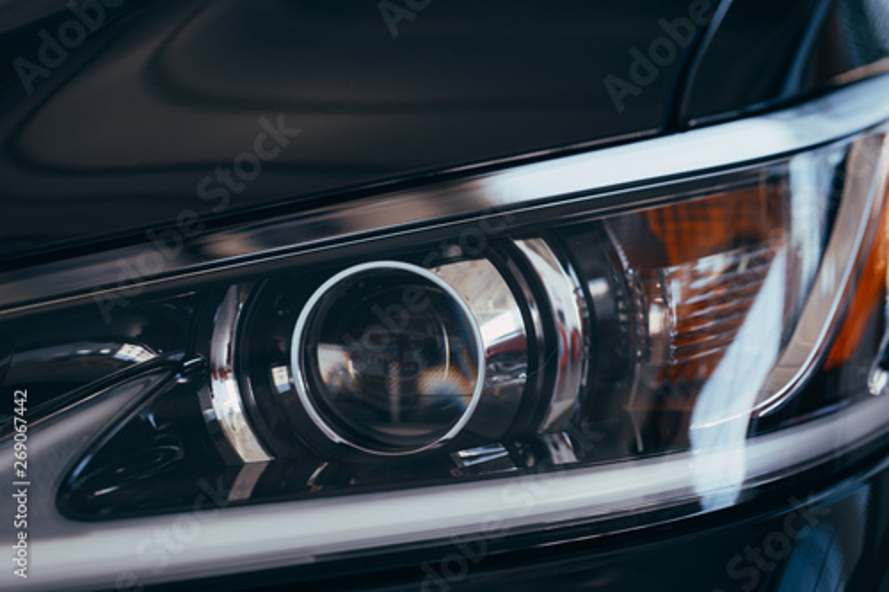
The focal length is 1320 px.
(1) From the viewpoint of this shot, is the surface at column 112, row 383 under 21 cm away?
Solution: no
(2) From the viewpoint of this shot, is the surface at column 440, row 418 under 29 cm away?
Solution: no
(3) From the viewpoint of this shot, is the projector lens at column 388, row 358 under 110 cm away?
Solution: yes
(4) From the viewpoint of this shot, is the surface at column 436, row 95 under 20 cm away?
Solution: no
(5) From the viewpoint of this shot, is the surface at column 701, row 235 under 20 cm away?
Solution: no
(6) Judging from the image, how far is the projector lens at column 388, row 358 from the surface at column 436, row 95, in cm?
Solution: 9.6
